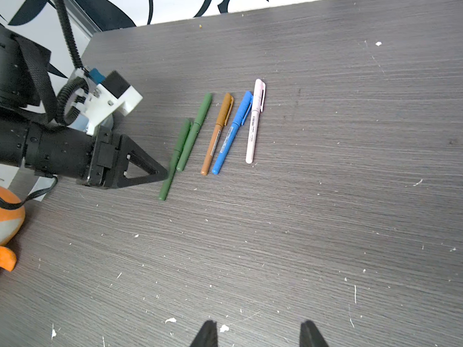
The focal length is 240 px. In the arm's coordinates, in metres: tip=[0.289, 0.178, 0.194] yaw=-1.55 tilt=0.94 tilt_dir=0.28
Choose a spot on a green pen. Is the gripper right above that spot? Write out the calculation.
Green pen: at (203, 110)
Spot straight below the gripper: (320, 319)
Error right in the image ≈ -0.168 m
Error up in the image ≈ 0.301 m
Image right, in the arm's axes = (cos(yaw), sin(yaw)) = (cos(-1.55), sin(-1.55)) = (0.021, -1.000)
Image up, in the arm's axes = (-sin(yaw), cos(yaw)) = (1.000, 0.021)
Move = error right × image right + error up × image up = -0.168 × (0.021, -1.000) + 0.301 × (1.000, 0.021) = (0.297, 0.174) m
Goal = tip + move = (0.289, 0.178) + (0.297, 0.174) = (0.586, 0.352) m
Distance to move = √(0.297² + 0.174²) = 0.344 m
Lined up (within 0.02 m)? 0.344 ≥ 0.02, so no
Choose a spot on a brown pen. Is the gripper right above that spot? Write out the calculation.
Brown pen: at (226, 107)
Spot straight below the gripper: (320, 319)
Error right in the image ≈ -0.123 m
Error up in the image ≈ 0.295 m
Image right, in the arm's axes = (cos(yaw), sin(yaw)) = (cos(-1.55), sin(-1.55)) = (0.021, -1.000)
Image up, in the arm's axes = (-sin(yaw), cos(yaw)) = (1.000, 0.021)
Move = error right × image right + error up × image up = -0.123 × (0.021, -1.000) + 0.295 × (1.000, 0.021) = (0.292, 0.129) m
Goal = tip + move = (0.289, 0.178) + (0.292, 0.129) = (0.581, 0.307) m
Distance to move = √(0.292² + 0.129²) = 0.319 m
Lined up (within 0.02 m)? 0.319 ≥ 0.02, so no
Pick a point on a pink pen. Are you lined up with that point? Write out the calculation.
Pink pen: at (259, 90)
Spot straight below the gripper: (320, 319)
Error right in the image ≈ -0.065 m
Error up in the image ≈ 0.308 m
Image right, in the arm's axes = (cos(yaw), sin(yaw)) = (cos(-1.55), sin(-1.55)) = (0.021, -1.000)
Image up, in the arm's axes = (-sin(yaw), cos(yaw)) = (1.000, 0.021)
Move = error right × image right + error up × image up = -0.065 × (0.021, -1.000) + 0.308 × (1.000, 0.021) = (0.307, 0.071) m
Goal = tip + move = (0.289, 0.178) + (0.307, 0.071) = (0.596, 0.249) m
Distance to move = √(0.307² + 0.071²) = 0.315 m
Lined up (within 0.02 m)? 0.315 ≥ 0.02, so no
